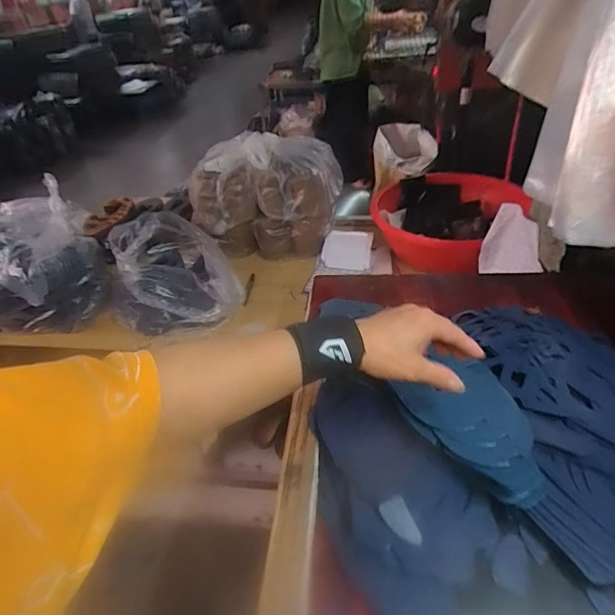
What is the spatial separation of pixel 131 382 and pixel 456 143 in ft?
5.595

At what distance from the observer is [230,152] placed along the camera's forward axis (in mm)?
1251

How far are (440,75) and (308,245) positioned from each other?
52.41 inches

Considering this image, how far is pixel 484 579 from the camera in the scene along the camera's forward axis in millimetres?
364

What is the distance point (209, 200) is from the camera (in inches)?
48.09

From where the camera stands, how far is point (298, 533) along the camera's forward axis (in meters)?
0.405

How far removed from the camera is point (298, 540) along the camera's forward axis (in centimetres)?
40.0

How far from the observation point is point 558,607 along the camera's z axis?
13.83 inches

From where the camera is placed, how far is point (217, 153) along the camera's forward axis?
1.283 m

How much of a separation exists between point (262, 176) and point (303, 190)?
113mm

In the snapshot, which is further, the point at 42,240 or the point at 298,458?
the point at 42,240

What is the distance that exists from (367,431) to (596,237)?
0.386 m

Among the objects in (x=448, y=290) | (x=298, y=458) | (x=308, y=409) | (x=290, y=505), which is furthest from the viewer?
(x=448, y=290)

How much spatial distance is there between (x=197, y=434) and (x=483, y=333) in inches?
15.03

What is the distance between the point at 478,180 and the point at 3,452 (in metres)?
1.338

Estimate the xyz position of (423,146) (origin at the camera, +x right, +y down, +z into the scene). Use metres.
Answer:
(0.671, -0.929, 2.618)

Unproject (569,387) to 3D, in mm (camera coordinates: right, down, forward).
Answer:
(275, 84, 475)

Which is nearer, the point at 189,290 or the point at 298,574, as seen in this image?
the point at 298,574

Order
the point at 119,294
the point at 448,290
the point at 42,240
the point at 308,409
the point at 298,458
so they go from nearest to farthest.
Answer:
the point at 298,458 < the point at 308,409 < the point at 448,290 < the point at 42,240 < the point at 119,294

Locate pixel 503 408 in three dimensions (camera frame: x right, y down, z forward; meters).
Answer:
(0.186, 0.096, 0.429)

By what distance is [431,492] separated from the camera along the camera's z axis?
1.326 ft

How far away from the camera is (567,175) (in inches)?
22.55

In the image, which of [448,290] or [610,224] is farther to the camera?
[448,290]
